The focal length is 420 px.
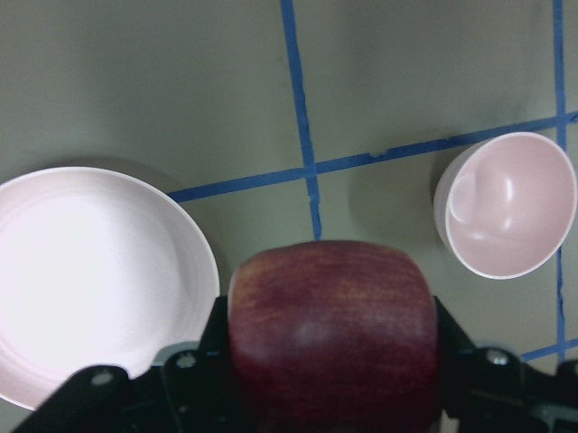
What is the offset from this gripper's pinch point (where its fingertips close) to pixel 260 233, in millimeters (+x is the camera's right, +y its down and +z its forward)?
(-42, -23, 197)

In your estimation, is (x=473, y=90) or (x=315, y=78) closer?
(x=315, y=78)

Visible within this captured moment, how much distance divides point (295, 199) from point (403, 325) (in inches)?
9.60

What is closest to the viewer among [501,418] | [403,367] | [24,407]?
[501,418]

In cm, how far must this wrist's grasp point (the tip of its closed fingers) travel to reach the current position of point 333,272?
3.9

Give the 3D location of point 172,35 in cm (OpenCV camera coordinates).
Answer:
(-9.2, -13.3, 31.3)

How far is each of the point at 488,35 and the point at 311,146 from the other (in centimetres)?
18.3

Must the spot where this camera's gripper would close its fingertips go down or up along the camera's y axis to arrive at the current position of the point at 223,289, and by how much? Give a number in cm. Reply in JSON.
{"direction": "down", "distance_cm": 2.5}

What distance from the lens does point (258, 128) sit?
0.339 metres

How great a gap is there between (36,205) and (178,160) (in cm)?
10.7

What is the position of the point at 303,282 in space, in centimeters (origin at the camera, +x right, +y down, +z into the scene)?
(0.2, 2.0, 12.5)

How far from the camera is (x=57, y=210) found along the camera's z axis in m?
0.315

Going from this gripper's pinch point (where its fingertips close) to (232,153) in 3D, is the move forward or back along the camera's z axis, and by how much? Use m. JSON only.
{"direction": "forward", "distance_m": 0.180}

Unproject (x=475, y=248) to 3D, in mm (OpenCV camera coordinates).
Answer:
(168, 31, 396)

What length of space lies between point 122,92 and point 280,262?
0.243m

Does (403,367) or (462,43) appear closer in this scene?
(403,367)

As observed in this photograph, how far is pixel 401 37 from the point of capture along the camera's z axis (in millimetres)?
349

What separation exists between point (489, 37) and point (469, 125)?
7.6 centimetres

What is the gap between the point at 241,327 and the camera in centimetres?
12.4

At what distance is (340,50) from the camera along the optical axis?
34.0cm

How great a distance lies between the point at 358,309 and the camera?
4.70 inches

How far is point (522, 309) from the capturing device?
0.431 meters

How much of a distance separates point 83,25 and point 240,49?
0.112 m

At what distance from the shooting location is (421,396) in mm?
118

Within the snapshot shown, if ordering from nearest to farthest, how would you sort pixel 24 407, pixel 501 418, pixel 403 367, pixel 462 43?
pixel 501 418 < pixel 403 367 < pixel 24 407 < pixel 462 43

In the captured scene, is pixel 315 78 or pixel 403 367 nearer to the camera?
pixel 403 367

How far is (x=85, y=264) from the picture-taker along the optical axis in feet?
1.078
